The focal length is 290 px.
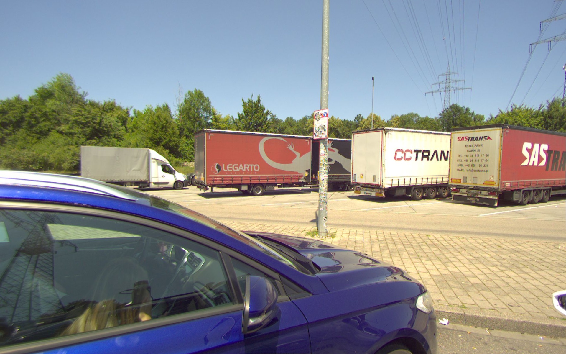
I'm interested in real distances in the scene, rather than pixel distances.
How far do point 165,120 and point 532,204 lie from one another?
122ft

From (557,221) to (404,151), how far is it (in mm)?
7719

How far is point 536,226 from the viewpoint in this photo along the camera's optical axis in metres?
9.03

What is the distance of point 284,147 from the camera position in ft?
65.7

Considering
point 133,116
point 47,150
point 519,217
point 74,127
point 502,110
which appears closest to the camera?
point 519,217

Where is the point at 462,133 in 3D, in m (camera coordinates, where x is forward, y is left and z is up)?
(15.62, -9.55, 2.38)

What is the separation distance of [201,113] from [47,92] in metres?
24.1

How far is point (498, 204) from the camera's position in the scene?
48.9 feet

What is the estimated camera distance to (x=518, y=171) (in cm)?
1537

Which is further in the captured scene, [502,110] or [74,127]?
[502,110]

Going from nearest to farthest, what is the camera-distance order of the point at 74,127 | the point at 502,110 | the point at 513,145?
the point at 513,145, the point at 74,127, the point at 502,110

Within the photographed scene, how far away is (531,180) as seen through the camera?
1620 cm

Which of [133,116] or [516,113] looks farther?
[133,116]

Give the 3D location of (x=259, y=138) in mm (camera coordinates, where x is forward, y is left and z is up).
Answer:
(19033, 1685, 2572)

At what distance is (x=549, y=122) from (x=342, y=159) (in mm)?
30955

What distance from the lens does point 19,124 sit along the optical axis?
126ft

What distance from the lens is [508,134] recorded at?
48.0 ft

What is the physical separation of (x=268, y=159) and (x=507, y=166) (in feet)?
43.5

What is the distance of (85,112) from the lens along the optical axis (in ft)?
120

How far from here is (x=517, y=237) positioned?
21.4 feet

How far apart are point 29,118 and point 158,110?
15802 mm

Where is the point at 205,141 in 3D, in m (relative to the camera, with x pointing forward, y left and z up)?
(17.27, 4.72, 2.15)

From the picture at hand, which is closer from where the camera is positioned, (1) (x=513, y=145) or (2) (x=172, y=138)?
(1) (x=513, y=145)
